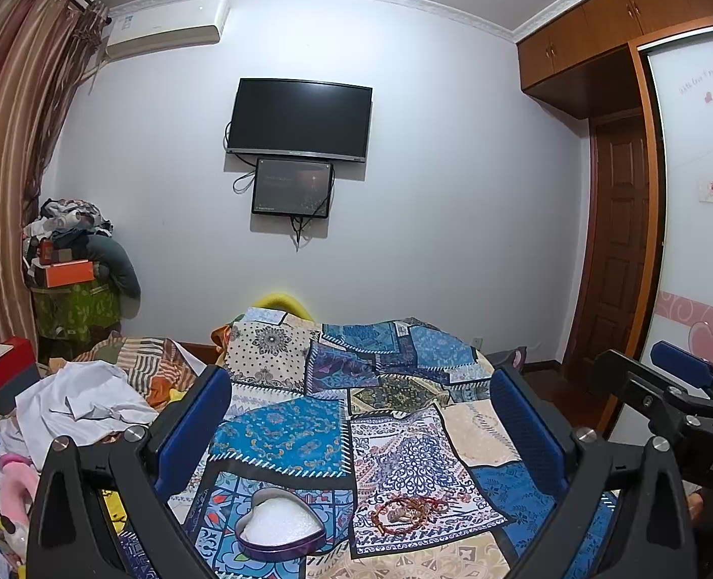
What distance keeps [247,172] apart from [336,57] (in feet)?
2.777

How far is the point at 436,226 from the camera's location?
5.604 feet

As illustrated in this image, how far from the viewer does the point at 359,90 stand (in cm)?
141.6

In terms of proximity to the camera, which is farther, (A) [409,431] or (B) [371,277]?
(B) [371,277]

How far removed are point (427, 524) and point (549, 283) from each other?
2149mm

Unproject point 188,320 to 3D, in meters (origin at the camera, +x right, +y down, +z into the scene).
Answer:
(-0.962, 0.183, 1.589)

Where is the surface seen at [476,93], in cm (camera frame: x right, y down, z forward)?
(75.7, -124.1, 157.3)

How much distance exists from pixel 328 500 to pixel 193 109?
6.068 feet

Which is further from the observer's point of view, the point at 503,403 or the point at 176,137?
the point at 176,137

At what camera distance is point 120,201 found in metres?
1.367

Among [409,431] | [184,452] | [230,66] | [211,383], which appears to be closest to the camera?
[184,452]

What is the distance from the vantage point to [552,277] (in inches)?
75.99

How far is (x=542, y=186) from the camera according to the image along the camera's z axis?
1.770 meters

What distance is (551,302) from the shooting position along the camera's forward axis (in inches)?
77.79

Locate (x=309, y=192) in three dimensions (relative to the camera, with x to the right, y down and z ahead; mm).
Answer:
(-235, -484, 1487)

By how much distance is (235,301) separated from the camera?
63.65 inches

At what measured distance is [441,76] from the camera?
1.521 metres

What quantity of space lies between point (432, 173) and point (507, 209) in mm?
565

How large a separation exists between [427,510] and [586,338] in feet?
7.119

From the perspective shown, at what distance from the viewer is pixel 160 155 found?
1.366 m

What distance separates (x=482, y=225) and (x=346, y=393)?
147.9cm

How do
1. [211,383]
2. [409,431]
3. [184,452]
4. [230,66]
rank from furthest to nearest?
[230,66]
[409,431]
[211,383]
[184,452]

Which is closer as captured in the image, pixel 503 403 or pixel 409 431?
pixel 503 403
